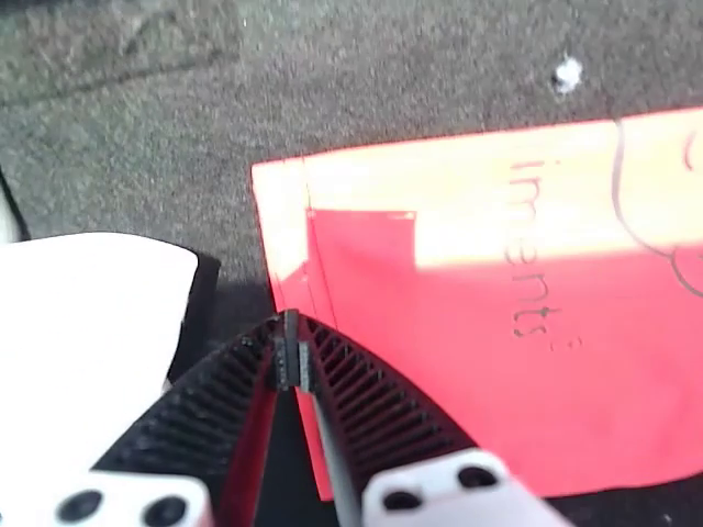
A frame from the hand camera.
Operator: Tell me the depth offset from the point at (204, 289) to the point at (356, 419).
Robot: About -3.5 inches
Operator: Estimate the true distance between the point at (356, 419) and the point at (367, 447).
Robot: About 0.3 inches
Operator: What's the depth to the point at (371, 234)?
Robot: About 6.1 inches
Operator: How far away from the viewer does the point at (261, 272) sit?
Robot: About 7.0 inches
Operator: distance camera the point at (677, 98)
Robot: About 6.2 inches
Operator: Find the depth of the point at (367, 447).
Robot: About 3.4 inches
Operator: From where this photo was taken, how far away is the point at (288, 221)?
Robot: About 6.1 inches
